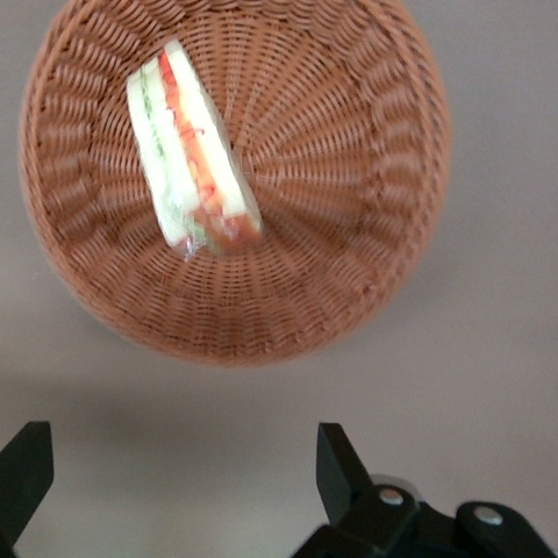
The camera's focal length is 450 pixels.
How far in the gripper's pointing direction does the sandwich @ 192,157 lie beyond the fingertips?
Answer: 118 millimetres
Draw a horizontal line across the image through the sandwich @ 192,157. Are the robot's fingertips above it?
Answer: no
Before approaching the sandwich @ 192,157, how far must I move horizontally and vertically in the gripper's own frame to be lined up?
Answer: left: 4 millimetres; up: 108 millimetres
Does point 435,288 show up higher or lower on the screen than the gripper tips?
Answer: higher
